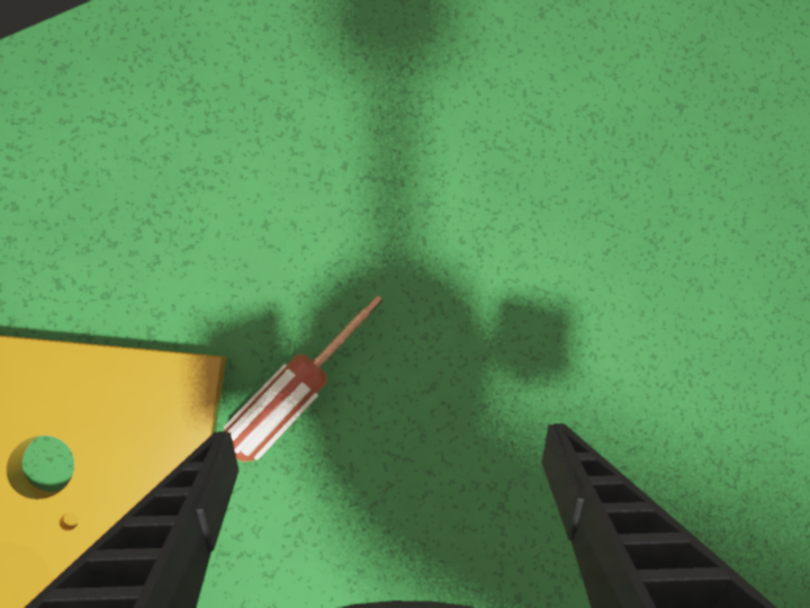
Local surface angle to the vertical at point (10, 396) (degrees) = 90
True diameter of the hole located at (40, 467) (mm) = 29
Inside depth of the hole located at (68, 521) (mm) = 4
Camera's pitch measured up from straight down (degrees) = 10
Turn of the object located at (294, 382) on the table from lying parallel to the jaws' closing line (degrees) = 46
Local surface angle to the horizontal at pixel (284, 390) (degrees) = 7
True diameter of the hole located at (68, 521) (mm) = 8
